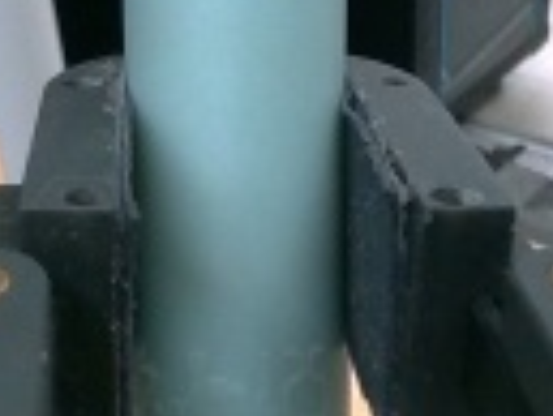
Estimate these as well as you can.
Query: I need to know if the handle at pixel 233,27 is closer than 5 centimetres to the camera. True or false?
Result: False
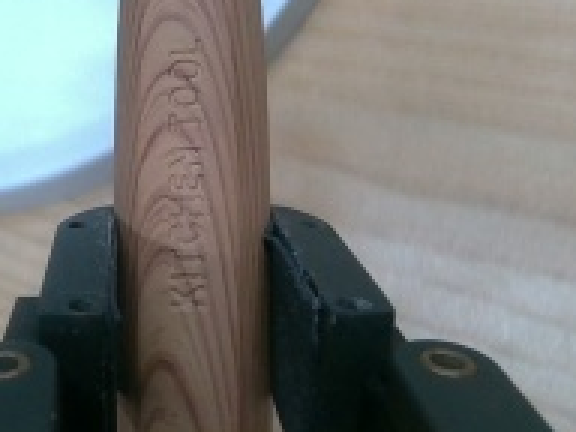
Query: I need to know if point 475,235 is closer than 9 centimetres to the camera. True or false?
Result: False
